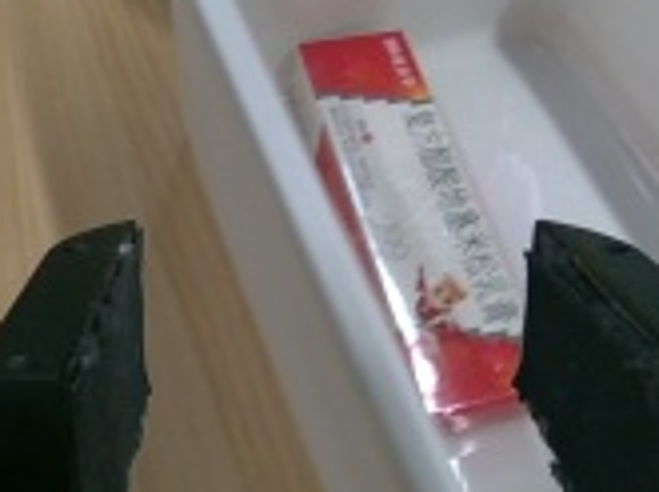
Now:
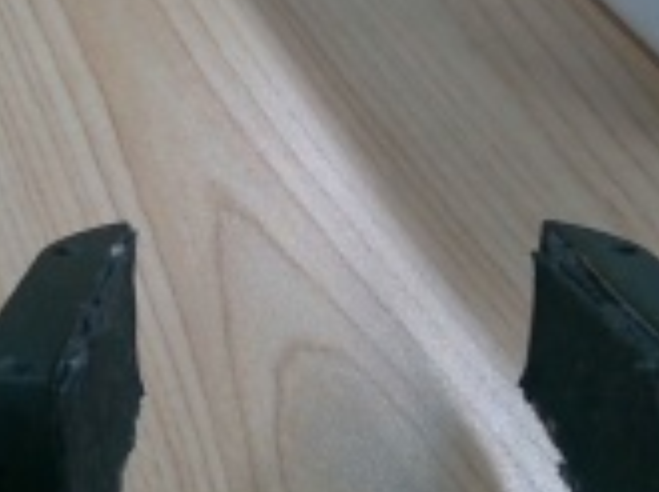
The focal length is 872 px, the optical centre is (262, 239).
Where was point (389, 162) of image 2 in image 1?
out of view
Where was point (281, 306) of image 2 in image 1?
out of view
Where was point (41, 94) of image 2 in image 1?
out of view
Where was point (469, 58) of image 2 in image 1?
out of view
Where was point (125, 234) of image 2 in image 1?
on the gripper
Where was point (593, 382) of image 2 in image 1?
on the gripper
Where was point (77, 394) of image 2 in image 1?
on the gripper
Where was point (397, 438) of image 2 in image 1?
out of view
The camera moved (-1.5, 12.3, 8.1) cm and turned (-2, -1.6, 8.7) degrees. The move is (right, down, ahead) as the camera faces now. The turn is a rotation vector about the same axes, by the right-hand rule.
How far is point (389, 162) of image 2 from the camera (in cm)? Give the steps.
In image 1: out of view, so can't triangulate
Depth ≈ 15.2 cm
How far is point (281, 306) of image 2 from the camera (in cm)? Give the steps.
In image 1: out of view, so can't triangulate
Depth ≈ 14.0 cm
